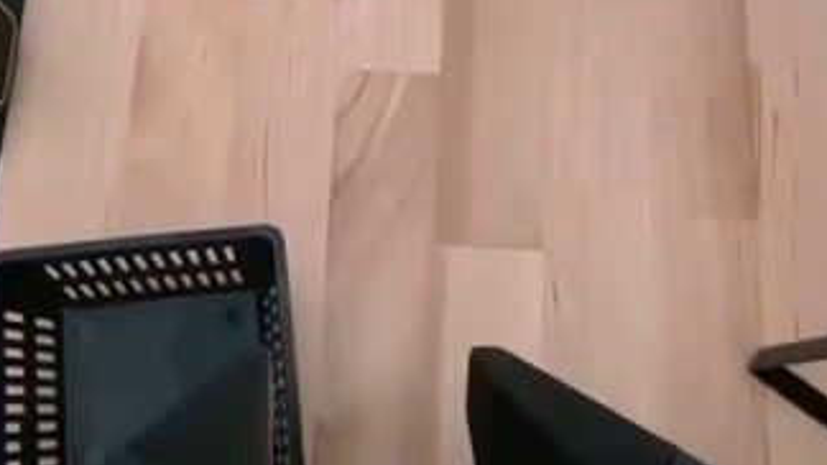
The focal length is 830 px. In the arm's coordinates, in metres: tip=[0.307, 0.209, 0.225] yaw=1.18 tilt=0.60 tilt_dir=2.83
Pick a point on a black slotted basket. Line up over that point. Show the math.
Black slotted basket: at (123, 318)
Going straight down, the gripper lands at: (362, 422)
Error right in the image: about -0.101 m
Error up in the image: about 0.043 m
Image right, in the arm's axes = (cos(yaw), sin(yaw)) = (cos(1.18), sin(1.18)) = (0.381, 0.925)
Image up, in the arm's axes = (-sin(yaw), cos(yaw)) = (-0.925, 0.381)
Move = error right * image right + error up * image up = -0.101 * (0.381, 0.925) + 0.043 * (-0.925, 0.381) = (-0.078, -0.077) m
New position = tip + move = (0.307, 0.209) + (-0.078, -0.077) = (0.229, 0.132) m
Length of the move = sqrt((-0.078)^2 + (-0.077)^2) = 0.110 m
Lined up before moving (within 0.02 m)? 0.110 >= 0.02, so no
